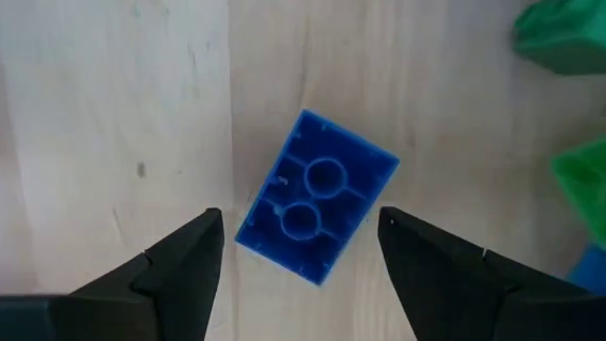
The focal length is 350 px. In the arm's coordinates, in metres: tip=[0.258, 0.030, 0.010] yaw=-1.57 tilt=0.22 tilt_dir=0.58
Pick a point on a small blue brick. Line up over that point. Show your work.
Small blue brick: at (316, 197)
Going straight down, the gripper lands at: (299, 215)
Offset right in the image ≈ 0.006 m
Offset up in the image ≈ 0.006 m
Image right, in the arm's axes = (cos(yaw), sin(yaw)) = (cos(-1.57), sin(-1.57)) = (0.001, -1.000)
Image up, in the arm's axes = (-sin(yaw), cos(yaw)) = (1.000, 0.001)
Move = offset right · image right + offset up · image up = 0.006 · (0.001, -1.000) + 0.006 · (1.000, 0.001) = (0.006, -0.006) m
Target = tip + move = (0.258, 0.030) + (0.006, -0.006) = (0.264, 0.024) m
Distance to move = √(0.006² + (-0.006)²) = 0.008 m
Already lined up (within 0.02 m)? 0.008 < 0.02, so yes
